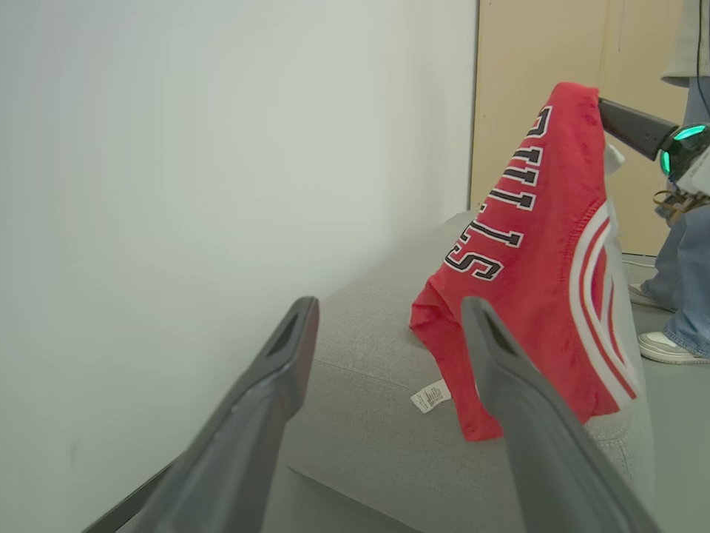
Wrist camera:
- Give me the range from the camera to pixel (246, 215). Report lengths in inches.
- Around 32.8 inches
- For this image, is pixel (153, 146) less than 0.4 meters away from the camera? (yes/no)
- No
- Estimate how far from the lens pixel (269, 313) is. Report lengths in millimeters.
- Around 927 millimeters
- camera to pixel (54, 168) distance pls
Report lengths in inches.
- Around 21.9 inches
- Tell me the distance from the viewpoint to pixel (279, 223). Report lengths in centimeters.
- Around 91.4 centimeters
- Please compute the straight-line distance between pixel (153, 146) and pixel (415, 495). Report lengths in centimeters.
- Around 70.6 centimeters
